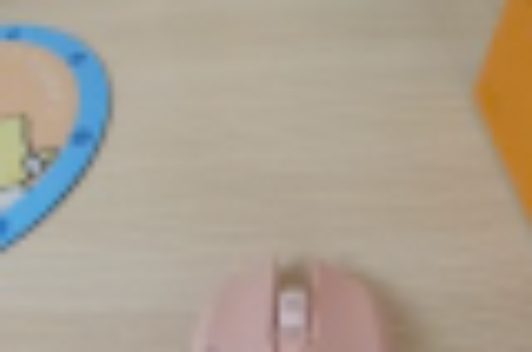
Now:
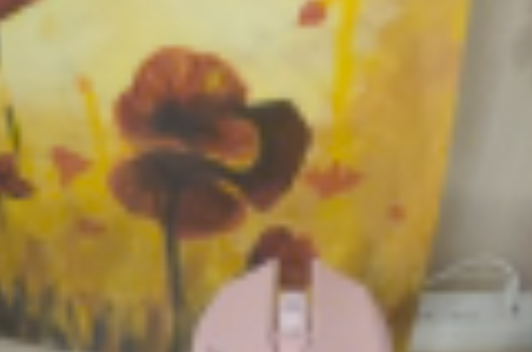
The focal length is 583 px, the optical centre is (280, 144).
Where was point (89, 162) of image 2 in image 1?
out of view
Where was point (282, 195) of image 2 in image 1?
out of view
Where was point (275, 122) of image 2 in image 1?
out of view
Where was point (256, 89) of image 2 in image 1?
out of view
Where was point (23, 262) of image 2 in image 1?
out of view
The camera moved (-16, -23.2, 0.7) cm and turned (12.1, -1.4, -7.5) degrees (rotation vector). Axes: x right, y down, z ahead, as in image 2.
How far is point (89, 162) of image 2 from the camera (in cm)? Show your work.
Match in image 1: out of view, so can't triangulate
Estimated depth ≈ 36.2 cm
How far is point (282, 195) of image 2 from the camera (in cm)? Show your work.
Match in image 1: out of view, so can't triangulate
Estimated depth ≈ 35.9 cm
